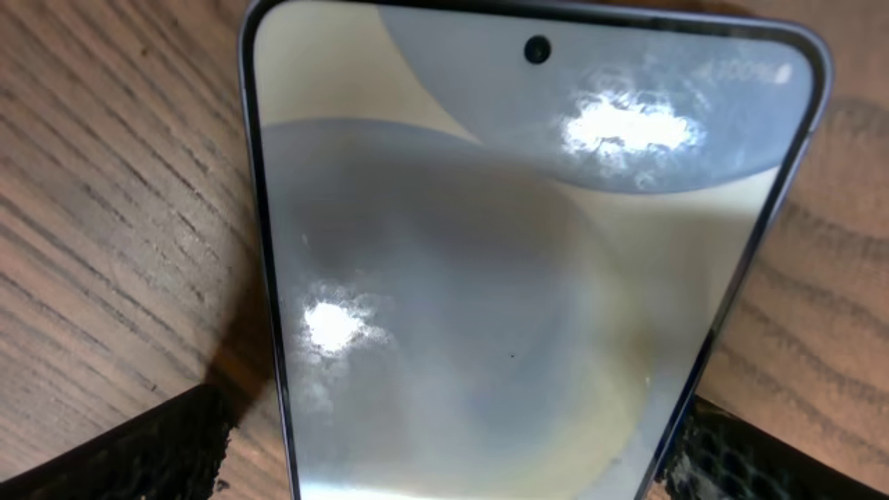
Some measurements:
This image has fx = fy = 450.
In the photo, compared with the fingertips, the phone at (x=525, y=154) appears higher.
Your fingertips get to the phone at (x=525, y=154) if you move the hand 1.3 centimeters right, 5.5 centimeters up and 0.2 centimeters back.
